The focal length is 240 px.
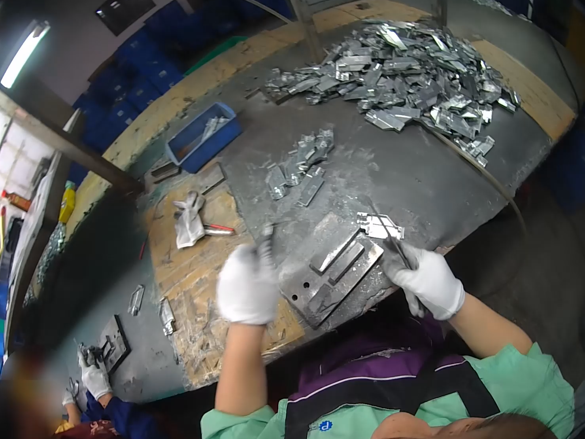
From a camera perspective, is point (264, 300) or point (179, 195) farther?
point (179, 195)

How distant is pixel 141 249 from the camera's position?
589 millimetres

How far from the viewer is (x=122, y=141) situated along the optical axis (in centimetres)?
92.3

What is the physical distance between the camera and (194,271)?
0.503 metres

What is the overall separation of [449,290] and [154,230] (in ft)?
2.227

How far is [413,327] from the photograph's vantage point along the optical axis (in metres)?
0.407

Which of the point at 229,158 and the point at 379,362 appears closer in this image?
the point at 379,362

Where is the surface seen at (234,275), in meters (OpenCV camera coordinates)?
(-0.073, 0.070, 0.295)

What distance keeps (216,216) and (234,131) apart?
0.243 meters

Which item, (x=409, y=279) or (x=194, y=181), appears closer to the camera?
(x=409, y=279)

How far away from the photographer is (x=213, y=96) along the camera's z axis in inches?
29.53

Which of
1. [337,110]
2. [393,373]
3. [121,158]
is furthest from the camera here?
[121,158]

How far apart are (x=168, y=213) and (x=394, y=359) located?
0.617 m

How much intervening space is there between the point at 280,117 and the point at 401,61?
347 millimetres

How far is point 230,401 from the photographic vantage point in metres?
0.271

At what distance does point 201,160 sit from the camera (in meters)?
0.607

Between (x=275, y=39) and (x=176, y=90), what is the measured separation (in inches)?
19.07

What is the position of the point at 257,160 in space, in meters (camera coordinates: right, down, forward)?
(-0.082, -0.141, 0.567)

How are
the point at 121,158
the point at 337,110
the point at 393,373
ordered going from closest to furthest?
the point at 393,373
the point at 337,110
the point at 121,158

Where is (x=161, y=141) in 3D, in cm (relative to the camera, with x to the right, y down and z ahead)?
(-47.9, -29.9, 77.4)

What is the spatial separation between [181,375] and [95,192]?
911mm

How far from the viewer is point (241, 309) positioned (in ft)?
0.932

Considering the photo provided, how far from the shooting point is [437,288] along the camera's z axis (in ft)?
0.819
